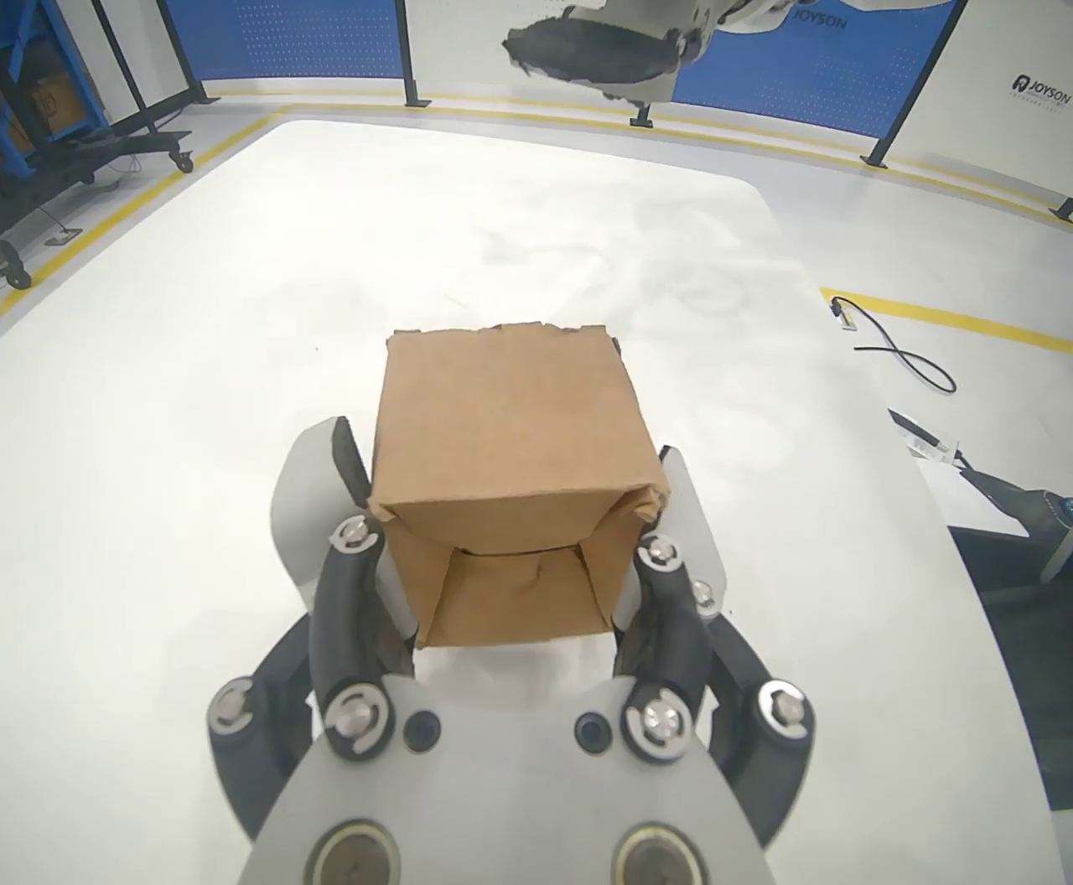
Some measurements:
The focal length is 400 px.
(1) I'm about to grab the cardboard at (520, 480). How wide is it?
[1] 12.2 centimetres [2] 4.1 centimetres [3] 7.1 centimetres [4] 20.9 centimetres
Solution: 3
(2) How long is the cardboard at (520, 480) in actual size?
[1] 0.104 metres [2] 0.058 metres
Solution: 1
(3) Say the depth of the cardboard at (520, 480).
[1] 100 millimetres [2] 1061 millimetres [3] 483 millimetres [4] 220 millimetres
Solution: 1
